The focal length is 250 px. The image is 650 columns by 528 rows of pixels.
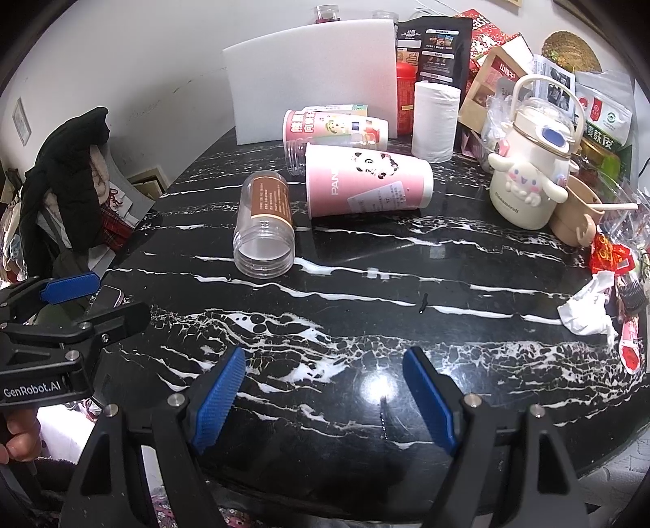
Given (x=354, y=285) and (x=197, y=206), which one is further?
(x=197, y=206)

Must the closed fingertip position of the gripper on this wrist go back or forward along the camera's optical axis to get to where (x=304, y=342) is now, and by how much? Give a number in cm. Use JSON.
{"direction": "forward", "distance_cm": 7.8}

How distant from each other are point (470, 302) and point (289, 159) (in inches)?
12.78

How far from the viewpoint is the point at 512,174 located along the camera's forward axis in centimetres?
20.0

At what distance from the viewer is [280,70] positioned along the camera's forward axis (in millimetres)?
354

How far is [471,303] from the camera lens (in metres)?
0.207

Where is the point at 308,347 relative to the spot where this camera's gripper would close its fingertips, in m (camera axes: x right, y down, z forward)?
(-0.014, 0.020, 0.074)

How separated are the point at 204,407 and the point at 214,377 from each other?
1.7 centimetres

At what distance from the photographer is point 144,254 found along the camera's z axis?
1.022 feet

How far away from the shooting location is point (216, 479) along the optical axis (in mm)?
141

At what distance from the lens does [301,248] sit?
0.272 m

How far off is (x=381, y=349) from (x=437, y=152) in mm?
339

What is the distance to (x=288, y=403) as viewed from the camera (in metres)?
0.177

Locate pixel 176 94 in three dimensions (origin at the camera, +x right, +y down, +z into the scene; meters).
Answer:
(-0.501, -0.632, 0.558)

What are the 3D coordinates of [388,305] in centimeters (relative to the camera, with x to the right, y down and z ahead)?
(5.8, 2.2, 21.8)

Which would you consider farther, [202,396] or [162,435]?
[202,396]

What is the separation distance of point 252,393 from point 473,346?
0.628 feet

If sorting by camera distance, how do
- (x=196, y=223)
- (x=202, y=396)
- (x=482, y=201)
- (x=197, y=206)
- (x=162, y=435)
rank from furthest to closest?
(x=197, y=206) → (x=196, y=223) → (x=482, y=201) → (x=202, y=396) → (x=162, y=435)

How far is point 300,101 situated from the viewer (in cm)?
40.3

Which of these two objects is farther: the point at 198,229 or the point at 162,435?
the point at 198,229

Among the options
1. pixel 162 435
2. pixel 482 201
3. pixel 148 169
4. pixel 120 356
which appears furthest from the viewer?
pixel 148 169

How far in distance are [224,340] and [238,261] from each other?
0.075 m

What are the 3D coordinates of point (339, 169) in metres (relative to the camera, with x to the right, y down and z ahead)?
(0.016, -0.111, 0.232)

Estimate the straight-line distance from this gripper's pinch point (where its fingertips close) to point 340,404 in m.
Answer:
0.073

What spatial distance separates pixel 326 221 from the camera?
294 mm

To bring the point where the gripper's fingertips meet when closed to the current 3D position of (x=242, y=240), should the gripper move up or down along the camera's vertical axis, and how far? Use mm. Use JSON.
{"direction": "up", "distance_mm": 72}

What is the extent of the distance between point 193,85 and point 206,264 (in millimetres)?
716
